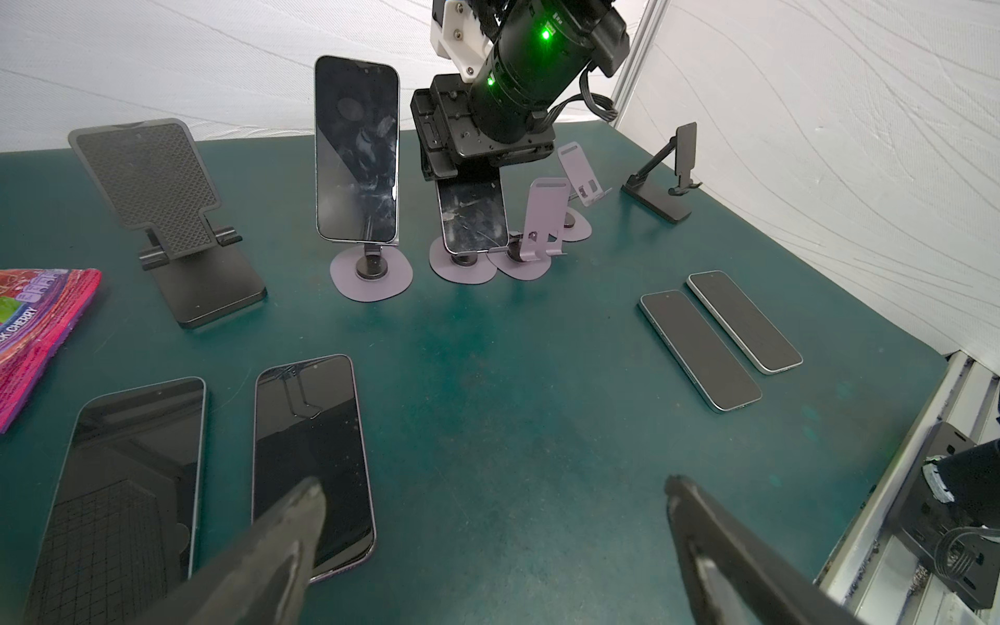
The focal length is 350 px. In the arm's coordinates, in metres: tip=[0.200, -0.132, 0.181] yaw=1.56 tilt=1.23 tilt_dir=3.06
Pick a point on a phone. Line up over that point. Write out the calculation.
Phone: at (307, 417)
Where the gripper would land: (434, 593)
Gap right in the image ≈ -0.108 m
Gap up in the image ≈ 0.100 m
Image right, in the arm's axes = (cos(yaw), sin(yaw)) = (cos(1.56), sin(1.56)) = (0.011, 1.000)
Image up, in the arm's axes = (-sin(yaw), cos(yaw)) = (-1.000, 0.011)
Move = gap right · image right + gap up · image up = -0.108 · (0.011, 1.000) + 0.100 · (-1.000, 0.011) = (-0.101, -0.107) m
Target = tip + move = (0.200, -0.132) + (-0.101, -0.107) = (0.099, -0.239) m
Distance to move = √((-0.101)² + (-0.107)²) = 0.147 m
Lined up before the move (within 0.02 m)? 0.147 ≥ 0.02, so no
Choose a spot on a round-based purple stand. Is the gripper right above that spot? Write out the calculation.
Round-based purple stand: at (480, 272)
Where the gripper would land: (434, 593)
Gap right in the image ≈ 0.026 m
Gap up in the image ≈ 0.284 m
Image right, in the arm's axes = (cos(yaw), sin(yaw)) = (cos(1.56), sin(1.56)) = (0.011, 1.000)
Image up, in the arm's axes = (-sin(yaw), cos(yaw)) = (-1.000, 0.011)
Move = gap right · image right + gap up · image up = 0.026 · (0.011, 1.000) + 0.284 · (-1.000, 0.011) = (-0.284, 0.029) m
Target = tip + move = (0.200, -0.132) + (-0.284, 0.029) = (-0.084, -0.103) m
Distance to move = √((-0.284)² + 0.029²) = 0.285 m
Lined up (within 0.02 m)? 0.285 ≥ 0.02, so no
